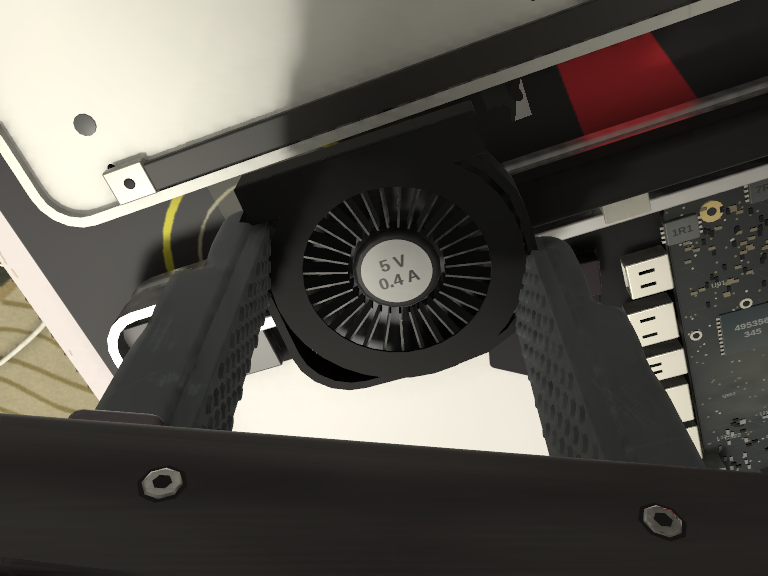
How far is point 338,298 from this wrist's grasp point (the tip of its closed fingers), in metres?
0.02

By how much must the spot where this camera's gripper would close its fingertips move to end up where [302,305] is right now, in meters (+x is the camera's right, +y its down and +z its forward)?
(-0.021, 0.010, -0.004)

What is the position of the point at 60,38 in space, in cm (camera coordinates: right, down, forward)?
(-8.1, -6.2, 17.5)

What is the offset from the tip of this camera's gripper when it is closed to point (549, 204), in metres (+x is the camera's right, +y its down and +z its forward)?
(0.038, -0.014, 0.008)

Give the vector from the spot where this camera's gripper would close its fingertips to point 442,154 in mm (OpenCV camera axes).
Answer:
(9, -21, -22)

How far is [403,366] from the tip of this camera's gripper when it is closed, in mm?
25

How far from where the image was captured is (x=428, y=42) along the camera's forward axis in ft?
0.57

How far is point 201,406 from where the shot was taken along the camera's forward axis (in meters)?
0.10

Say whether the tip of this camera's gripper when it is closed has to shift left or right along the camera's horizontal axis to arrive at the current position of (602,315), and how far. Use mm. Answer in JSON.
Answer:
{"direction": "right", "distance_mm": 37}

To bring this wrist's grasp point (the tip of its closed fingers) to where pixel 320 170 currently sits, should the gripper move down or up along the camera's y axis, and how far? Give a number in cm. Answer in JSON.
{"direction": "up", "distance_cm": 1.8}

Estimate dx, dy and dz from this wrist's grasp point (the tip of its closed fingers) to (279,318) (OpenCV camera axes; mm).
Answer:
(-27, 13, -1)

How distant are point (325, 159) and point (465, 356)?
0.189 ft

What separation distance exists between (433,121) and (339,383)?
6.8 cm

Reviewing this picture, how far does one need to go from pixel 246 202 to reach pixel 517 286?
0.203 ft

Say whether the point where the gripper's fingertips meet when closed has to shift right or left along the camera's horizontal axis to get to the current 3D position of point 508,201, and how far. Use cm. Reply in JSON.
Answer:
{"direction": "right", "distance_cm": 2.5}

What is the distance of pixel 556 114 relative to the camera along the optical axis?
18.5 cm

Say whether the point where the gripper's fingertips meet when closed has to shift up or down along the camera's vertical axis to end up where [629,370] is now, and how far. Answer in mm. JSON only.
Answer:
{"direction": "down", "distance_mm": 20}

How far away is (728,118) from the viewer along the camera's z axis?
0.534 ft

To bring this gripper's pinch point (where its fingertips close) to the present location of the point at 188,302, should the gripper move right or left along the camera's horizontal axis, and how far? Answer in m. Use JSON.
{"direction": "left", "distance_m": 0.037}

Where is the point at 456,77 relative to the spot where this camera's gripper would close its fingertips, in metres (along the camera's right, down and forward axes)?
(0.015, -0.047, 0.012)
